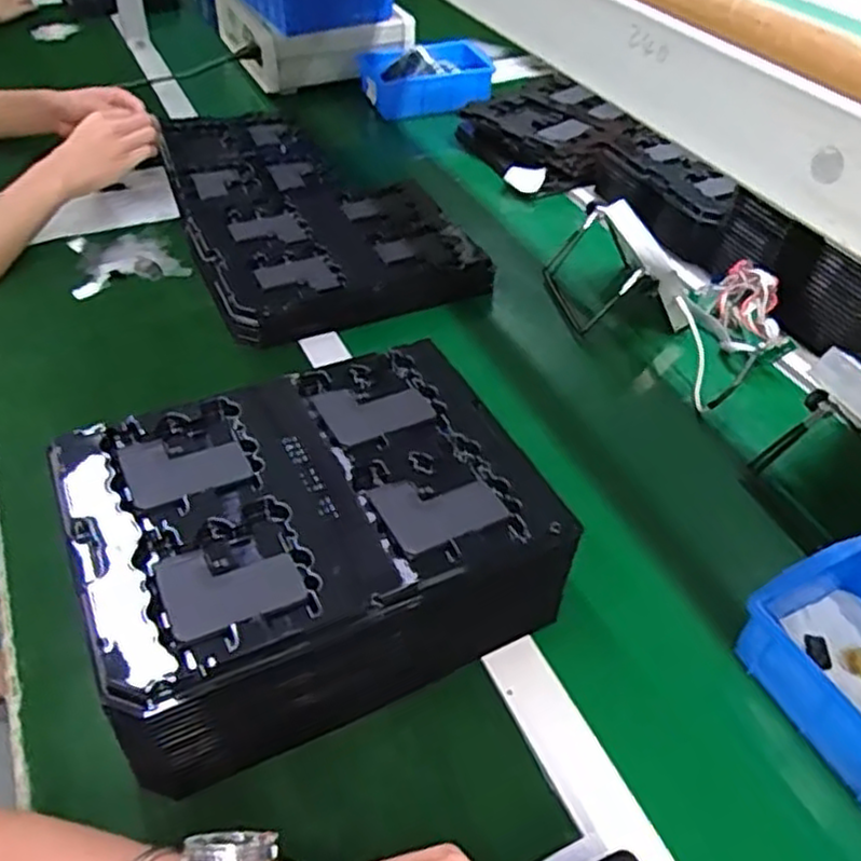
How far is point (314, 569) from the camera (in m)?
0.484
